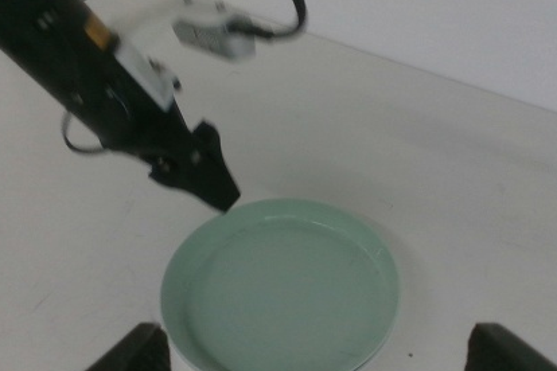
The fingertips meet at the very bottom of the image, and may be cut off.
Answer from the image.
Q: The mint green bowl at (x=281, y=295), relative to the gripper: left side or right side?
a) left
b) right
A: a
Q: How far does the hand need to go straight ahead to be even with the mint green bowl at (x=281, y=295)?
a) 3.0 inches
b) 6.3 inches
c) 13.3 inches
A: c
